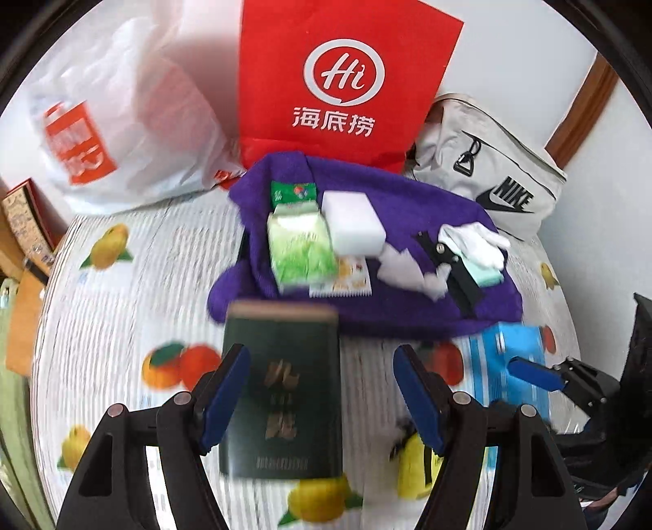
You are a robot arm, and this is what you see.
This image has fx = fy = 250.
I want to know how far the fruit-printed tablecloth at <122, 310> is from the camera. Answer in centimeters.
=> 19.5
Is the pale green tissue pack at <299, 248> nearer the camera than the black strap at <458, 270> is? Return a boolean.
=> True
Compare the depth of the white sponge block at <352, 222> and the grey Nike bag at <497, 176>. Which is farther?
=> grey Nike bag
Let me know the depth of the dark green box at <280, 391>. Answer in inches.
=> 5.6
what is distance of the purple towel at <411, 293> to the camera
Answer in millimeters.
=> 263
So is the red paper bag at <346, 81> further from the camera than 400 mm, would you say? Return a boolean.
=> False
